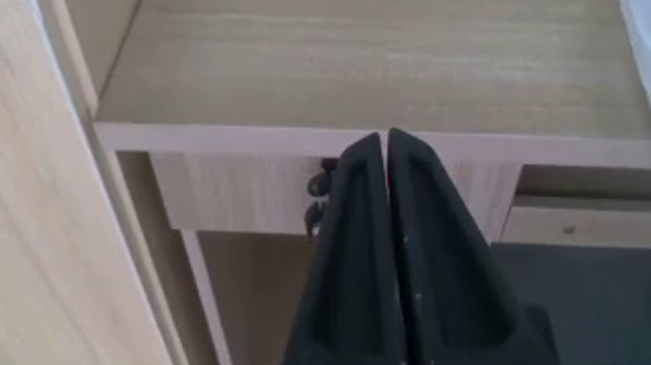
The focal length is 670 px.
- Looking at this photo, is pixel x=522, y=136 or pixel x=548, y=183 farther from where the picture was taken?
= pixel x=548, y=183
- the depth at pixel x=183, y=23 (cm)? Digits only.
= 55.3
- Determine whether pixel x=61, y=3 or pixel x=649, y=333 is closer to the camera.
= pixel x=61, y=3
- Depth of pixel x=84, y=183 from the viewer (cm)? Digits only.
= 52.3
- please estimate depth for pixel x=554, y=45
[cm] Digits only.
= 54.6
